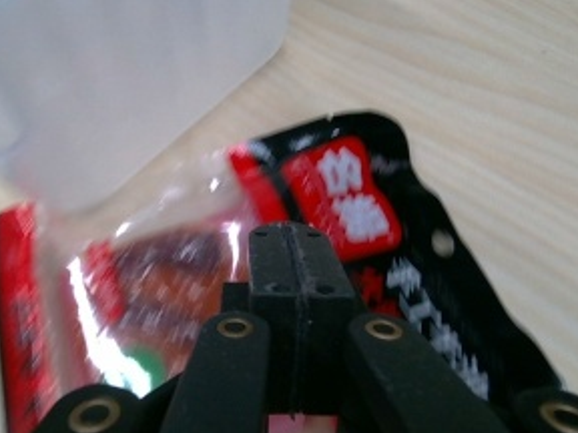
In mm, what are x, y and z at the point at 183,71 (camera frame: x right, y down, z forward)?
(-34, -47, 140)

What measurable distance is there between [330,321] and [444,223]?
9.0 centimetres

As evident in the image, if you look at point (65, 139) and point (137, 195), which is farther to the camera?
point (137, 195)

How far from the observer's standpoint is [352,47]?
0.651 feet

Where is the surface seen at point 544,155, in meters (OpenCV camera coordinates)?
(0.096, -0.023, 0.176)

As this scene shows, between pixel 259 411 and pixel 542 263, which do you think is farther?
pixel 542 263

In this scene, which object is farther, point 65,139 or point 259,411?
point 65,139

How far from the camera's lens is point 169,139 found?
161mm

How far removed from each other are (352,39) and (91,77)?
12.9 centimetres

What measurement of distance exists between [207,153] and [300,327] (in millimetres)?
109

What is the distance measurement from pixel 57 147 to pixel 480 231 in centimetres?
14.0

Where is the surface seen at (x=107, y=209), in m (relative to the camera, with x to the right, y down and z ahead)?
(-0.068, -0.003, 0.157)

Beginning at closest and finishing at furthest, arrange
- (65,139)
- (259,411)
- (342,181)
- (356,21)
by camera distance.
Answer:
(259,411)
(65,139)
(342,181)
(356,21)

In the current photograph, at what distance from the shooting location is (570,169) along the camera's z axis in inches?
6.83

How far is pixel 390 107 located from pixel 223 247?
9.2 cm

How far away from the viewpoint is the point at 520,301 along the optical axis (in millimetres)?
149

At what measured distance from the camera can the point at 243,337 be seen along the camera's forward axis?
0.219ft

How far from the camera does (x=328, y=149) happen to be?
0.525 feet

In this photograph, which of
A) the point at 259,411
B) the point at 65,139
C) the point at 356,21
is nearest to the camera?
the point at 259,411

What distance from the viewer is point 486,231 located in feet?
0.53

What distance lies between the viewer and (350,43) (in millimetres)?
200

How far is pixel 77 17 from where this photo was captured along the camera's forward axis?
92 millimetres

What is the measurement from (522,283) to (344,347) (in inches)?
4.12
